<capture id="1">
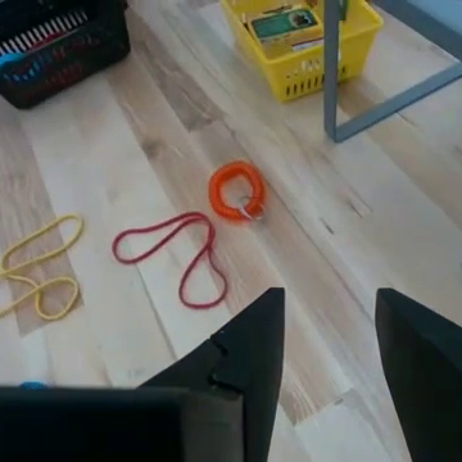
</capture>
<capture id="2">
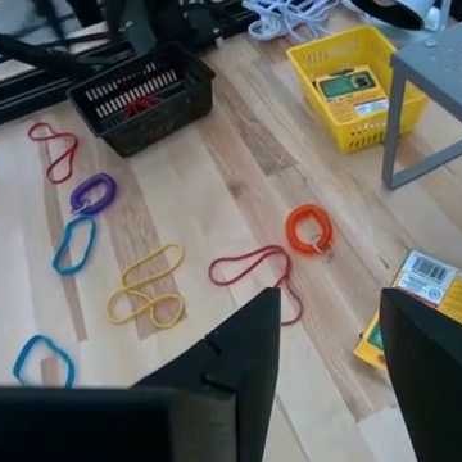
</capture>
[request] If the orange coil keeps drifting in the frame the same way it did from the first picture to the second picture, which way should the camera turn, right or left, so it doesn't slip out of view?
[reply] right
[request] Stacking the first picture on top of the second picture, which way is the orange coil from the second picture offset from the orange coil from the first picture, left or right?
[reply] right
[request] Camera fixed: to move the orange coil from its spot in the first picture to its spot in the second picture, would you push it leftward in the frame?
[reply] no
